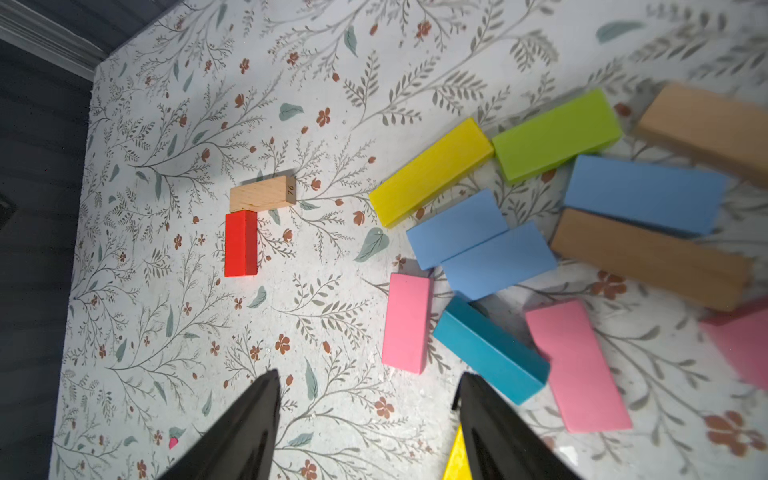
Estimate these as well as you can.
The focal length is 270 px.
To grasp the pink block seen at (406,323), the jaws have to slide right.
Measured left/right from the fingertips, the teal block seen at (490,349) sits 6 centimetres right.
To be level with the teal block seen at (490,349), the gripper must still advance 5 centimetres.
Ignoring sideways offset, the pink block seen at (406,323) is ahead of the fingertips along the approach axis by 8 centimetres.
